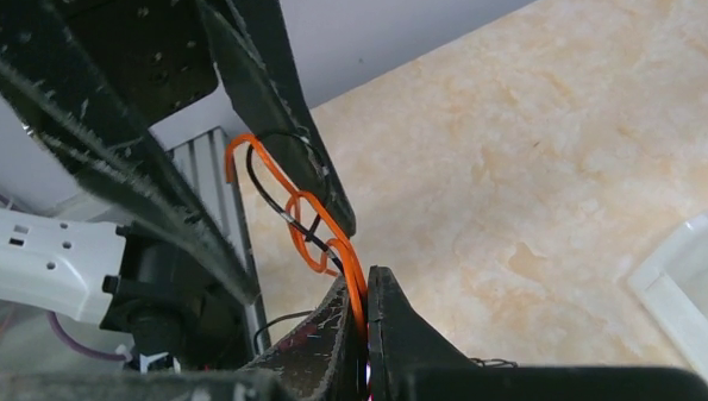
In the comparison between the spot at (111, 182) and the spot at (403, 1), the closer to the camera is the spot at (111, 182).
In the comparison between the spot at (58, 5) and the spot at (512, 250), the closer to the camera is the spot at (58, 5).
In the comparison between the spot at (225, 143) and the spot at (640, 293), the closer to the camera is the spot at (640, 293).
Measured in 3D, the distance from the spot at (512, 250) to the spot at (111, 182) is 0.380 metres.
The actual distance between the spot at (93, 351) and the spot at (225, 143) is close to 0.295 metres.
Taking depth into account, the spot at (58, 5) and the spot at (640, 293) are 0.386 metres apart.
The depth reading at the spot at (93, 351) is 0.538 metres.
